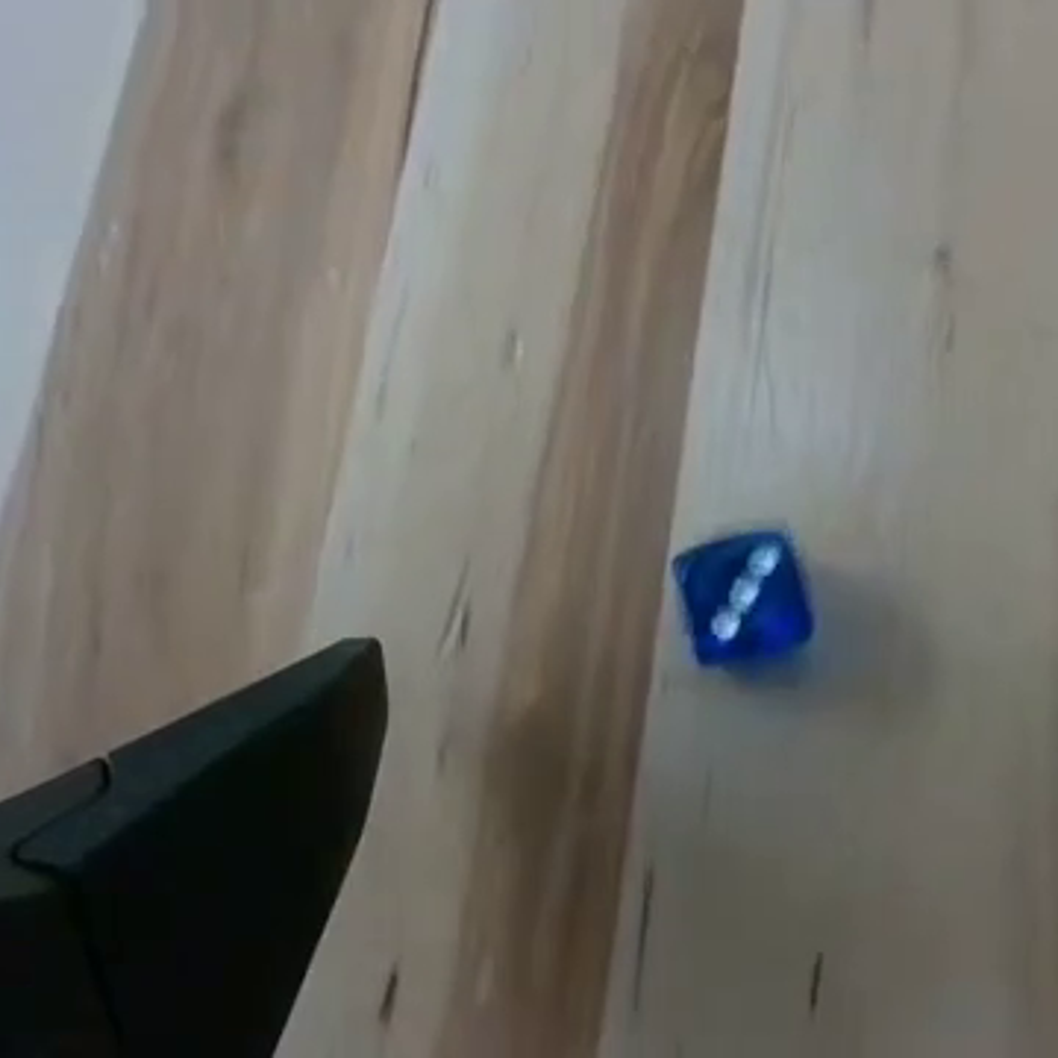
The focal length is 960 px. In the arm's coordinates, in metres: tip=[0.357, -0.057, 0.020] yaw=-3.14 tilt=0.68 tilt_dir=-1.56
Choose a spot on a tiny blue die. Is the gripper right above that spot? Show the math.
Tiny blue die: at (742, 601)
Where the gripper would land: (736, 712)
Error right in the picture ≈ 0.001 m
Error up in the picture ≈ 0.011 m
Picture right, in the arm's axes = (cos(yaw), sin(yaw)) = (cos(-3.14), sin(-3.14)) = (-1.000, -0.002)
Picture up, in the arm's axes = (-sin(yaw), cos(yaw)) = (0.002, -1.000)
Move = error right * picture right + error up * picture up = 0.001 * (-1.000, -0.002) + 0.011 * (0.002, -1.000) = (-0.001, -0.011) m
Goal = tip + move = (0.357, -0.057) + (-0.001, -0.011) = (0.356, -0.068) m
Distance to move = sqrt((-0.001)^2 + (-0.011)^2) = 0.011 m
Lined up (within 0.02 m)? 0.011 < 0.02, so yes
